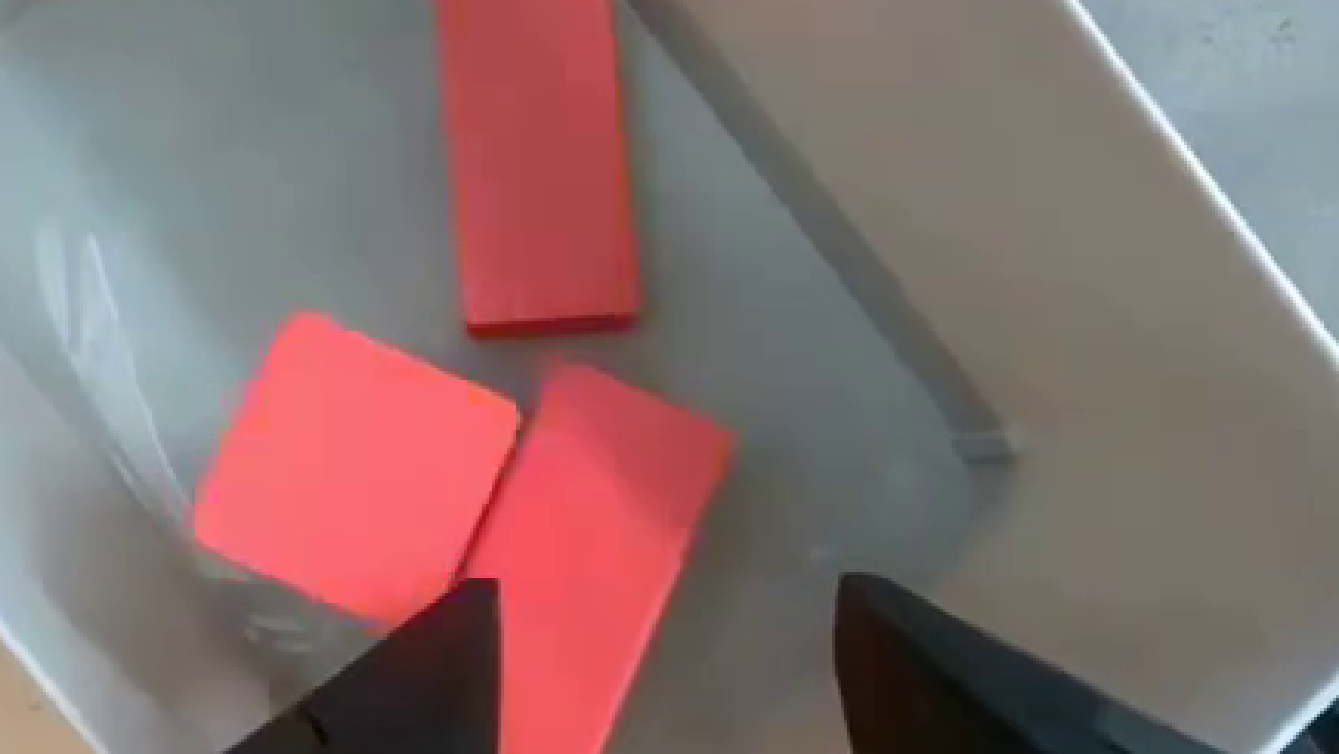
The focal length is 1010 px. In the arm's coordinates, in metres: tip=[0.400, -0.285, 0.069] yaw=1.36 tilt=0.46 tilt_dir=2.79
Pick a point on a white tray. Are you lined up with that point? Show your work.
White tray: at (960, 273)
Going straight down, the gripper lands at: (636, 597)
Gap right in the picture ≈ 0.050 m
Gap up in the picture ≈ 0.050 m
Picture right, in the arm's axes = (cos(yaw), sin(yaw)) = (cos(1.36), sin(1.36)) = (0.209, 0.978)
Picture up, in the arm's axes = (-sin(yaw), cos(yaw)) = (-0.978, 0.209)
Move = gap right · picture right + gap up · picture up = 0.050 · (0.209, 0.978) + 0.050 · (-0.978, 0.209) = (-0.038, 0.059) m
New position = tip + move = (0.400, -0.285) + (-0.038, 0.059) = (0.362, -0.226) m
Length of the move = √((-0.038)² + 0.059²) = 0.070 m
Lined up (within 0.02 m)? 0.070 ≥ 0.02, so no
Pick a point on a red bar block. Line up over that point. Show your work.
Red bar block: at (623, 458)
Going straight down, the gripper lands at: (636, 597)
Gap right in the picture ≈ -0.002 m
Gap up in the picture ≈ 0.021 m
Picture right, in the arm's axes = (cos(yaw), sin(yaw)) = (cos(1.36), sin(1.36)) = (0.209, 0.978)
Picture up, in the arm's axes = (-sin(yaw), cos(yaw)) = (-0.978, 0.209)
Move = gap right · picture right + gap up · picture up = -0.002 · (0.209, 0.978) + 0.021 · (-0.978, 0.209) = (-0.021, 0.002) m
New position = tip + move = (0.400, -0.285) + (-0.021, 0.002) = (0.379, -0.283) m
Length of the move = √((-0.021)² + 0.002²) = 0.021 m
Lined up to begin with (within 0.02 m)? 0.021 ≥ 0.02, so no
